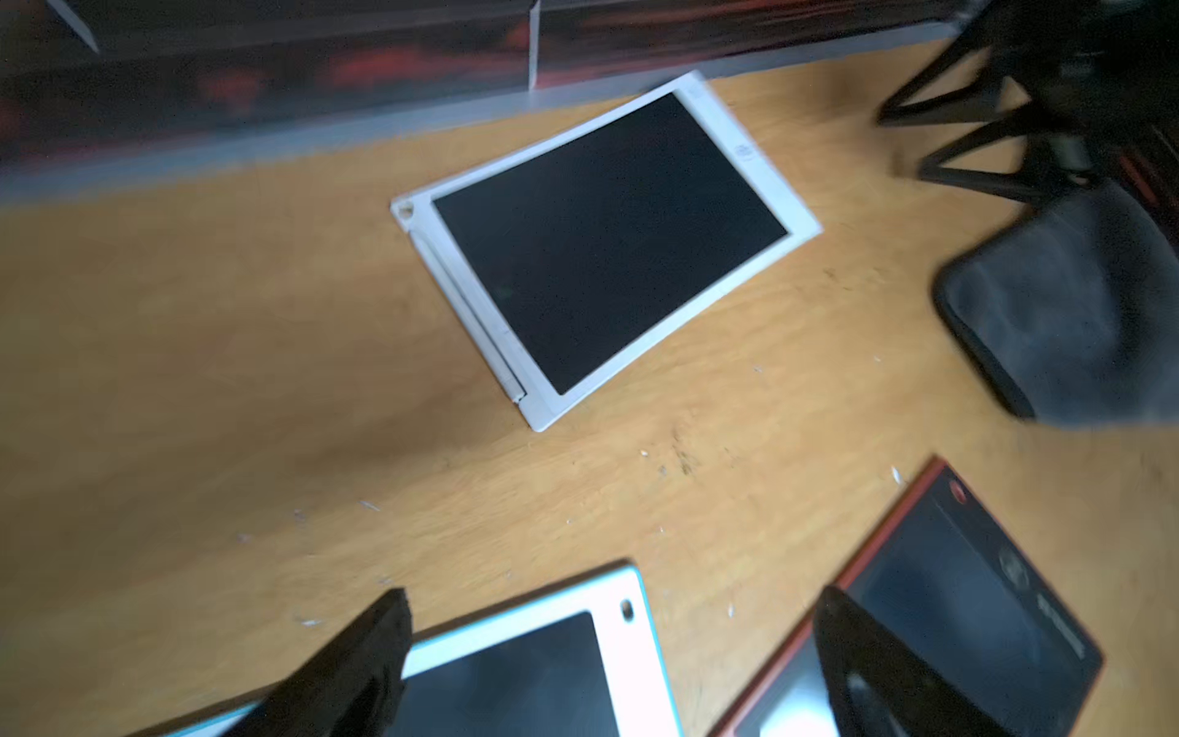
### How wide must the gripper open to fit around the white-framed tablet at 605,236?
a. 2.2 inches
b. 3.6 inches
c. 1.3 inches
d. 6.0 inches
d. 6.0 inches

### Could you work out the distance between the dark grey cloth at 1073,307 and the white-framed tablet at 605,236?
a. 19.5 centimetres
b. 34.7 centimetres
b. 34.7 centimetres

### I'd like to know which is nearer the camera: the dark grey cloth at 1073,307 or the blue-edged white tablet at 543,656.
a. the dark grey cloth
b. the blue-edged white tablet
b. the blue-edged white tablet

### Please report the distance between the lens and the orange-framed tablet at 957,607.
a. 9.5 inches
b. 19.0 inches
a. 9.5 inches

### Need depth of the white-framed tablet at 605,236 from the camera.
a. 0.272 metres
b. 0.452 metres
a. 0.272 metres

